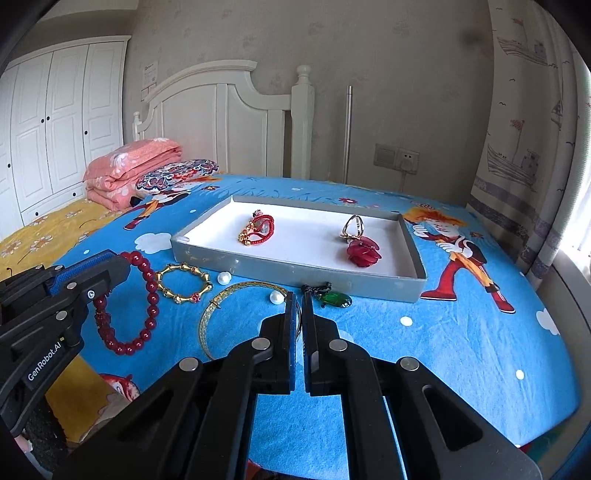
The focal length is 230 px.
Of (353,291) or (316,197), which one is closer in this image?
(353,291)

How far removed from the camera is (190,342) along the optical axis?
0.17 m

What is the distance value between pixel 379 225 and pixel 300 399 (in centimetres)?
28.8

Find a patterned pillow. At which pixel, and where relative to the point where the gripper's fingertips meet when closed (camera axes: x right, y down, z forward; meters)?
(174,178), offset (-0.456, -0.280, 0.601)

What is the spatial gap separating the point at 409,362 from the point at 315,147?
3.107ft

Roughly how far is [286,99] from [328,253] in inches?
31.19

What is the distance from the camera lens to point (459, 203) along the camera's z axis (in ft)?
2.35

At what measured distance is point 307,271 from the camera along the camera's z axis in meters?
0.22

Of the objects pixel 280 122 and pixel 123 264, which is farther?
pixel 280 122

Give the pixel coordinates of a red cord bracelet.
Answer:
(258, 230)

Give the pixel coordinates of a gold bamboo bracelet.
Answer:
(183, 282)

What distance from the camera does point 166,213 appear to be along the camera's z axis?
1.315ft

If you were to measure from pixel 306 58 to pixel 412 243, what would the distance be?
91.5cm

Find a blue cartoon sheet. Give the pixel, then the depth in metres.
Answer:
(461, 324), 0.180 metres

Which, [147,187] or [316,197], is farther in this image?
[147,187]

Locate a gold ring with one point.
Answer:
(352, 225)

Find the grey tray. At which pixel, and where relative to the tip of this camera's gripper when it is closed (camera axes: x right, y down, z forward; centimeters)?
[295, 274], offset (-0.3, -0.6, 9.4)

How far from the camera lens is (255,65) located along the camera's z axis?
80.3 cm

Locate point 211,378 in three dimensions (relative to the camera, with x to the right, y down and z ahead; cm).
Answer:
(-2.9, 4.5, 6.3)

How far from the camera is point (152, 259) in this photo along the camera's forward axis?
10.51 inches

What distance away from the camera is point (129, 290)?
211 mm

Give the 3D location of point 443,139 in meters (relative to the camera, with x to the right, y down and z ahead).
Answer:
(0.542, -0.387, 0.650)

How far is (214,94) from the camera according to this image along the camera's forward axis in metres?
0.93
